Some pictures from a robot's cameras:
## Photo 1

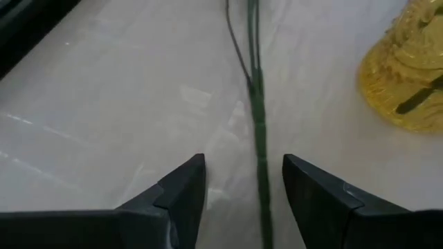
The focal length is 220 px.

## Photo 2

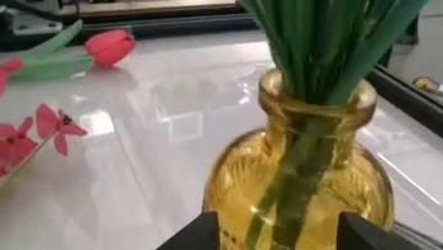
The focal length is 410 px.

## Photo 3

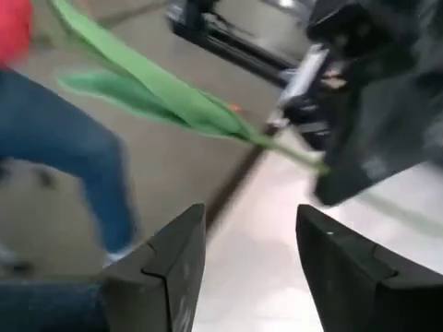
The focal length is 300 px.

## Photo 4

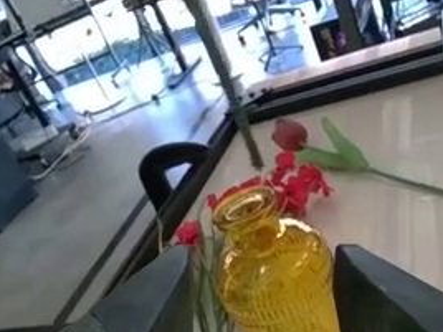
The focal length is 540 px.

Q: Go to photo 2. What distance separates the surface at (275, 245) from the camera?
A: That's 11.4 centimeters.
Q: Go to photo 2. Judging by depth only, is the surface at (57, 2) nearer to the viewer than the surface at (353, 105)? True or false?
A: False
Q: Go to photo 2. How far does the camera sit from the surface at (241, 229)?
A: Roughly 11.9 centimeters from the viewpoint.
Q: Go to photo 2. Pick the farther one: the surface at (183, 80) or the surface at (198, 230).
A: The surface at (183, 80) is the farther one.
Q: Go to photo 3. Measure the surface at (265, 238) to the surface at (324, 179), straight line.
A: ~16.0 centimeters
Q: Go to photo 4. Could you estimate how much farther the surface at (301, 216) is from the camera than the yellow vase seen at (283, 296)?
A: The surface at (301, 216) is 22.4 centimeters farther back.
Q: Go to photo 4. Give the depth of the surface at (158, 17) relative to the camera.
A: 447.2 centimeters from the camera.
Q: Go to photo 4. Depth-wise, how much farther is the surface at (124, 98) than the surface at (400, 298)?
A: About 466.7 centimeters.
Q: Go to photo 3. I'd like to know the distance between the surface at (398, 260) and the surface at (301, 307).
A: It comes to 23.3 centimeters.
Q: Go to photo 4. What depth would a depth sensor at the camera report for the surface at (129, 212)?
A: About 280.8 centimeters from the camera.
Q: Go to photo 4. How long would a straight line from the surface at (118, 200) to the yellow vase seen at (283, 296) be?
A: I'd say 281.9 centimeters.
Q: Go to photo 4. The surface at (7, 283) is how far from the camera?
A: Approximately 265.4 centimeters.
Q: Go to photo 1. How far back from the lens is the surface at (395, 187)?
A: Its depth is about 10.9 centimeters.
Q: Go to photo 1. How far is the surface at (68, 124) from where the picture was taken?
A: It's 12.6 centimeters away.
